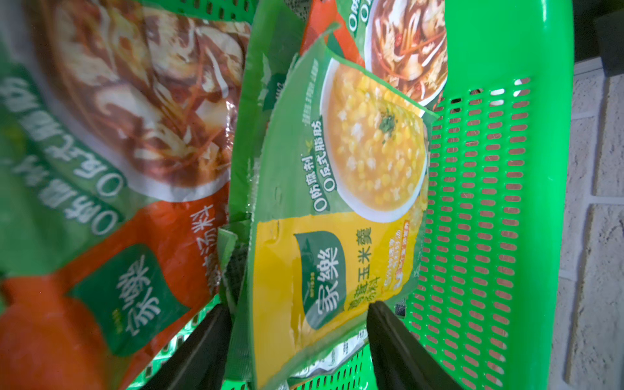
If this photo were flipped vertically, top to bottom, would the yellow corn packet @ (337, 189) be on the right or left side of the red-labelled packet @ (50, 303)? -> right
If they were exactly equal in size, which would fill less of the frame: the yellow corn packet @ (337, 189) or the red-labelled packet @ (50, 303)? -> the yellow corn packet
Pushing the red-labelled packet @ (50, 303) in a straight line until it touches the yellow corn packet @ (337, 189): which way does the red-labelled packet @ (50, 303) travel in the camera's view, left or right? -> right
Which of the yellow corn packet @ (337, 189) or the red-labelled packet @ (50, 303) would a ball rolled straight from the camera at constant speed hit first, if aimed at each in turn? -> the red-labelled packet
